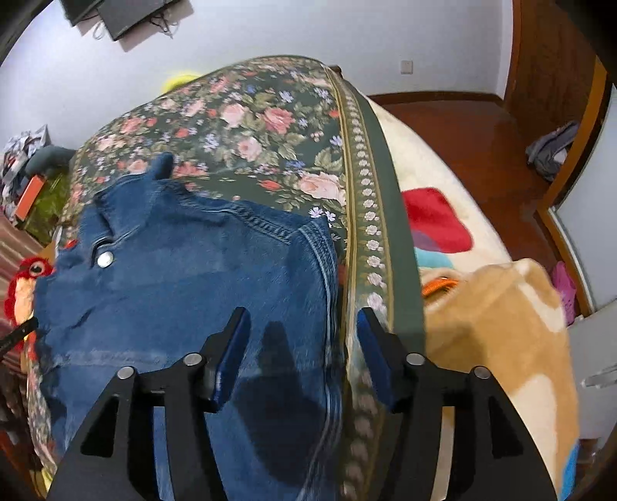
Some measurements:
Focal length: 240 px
> Tell me how far into the scene point (217, 237) sits, measured from the camera. Answer in a sentence.
It's 196 mm away.
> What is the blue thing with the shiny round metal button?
It is a denim garment that looks like a shirt or jacket.
> how much farther is the reddish wooden floor seen at (455, 115) compared to the dark green floral bedspread seen at (246, 115)
Tell me briefly.
By about 722 mm.
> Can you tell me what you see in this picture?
I see a blue denim garment lying on a dark green floral cover, with black gripper fingers in front, a tan and cream blanket to the right, and a reddish-brown floor and a doorway beyond.
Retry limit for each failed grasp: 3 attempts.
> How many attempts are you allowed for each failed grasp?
I am allowed 3 attempts for each failed grasp.
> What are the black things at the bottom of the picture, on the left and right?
My gripper fingers.
> From the dark green floral bedspread seen at (246, 115), how far is the reddish wooden floor seen at (455, 115)? Answer in a sentence.
I'd say 1419 mm.
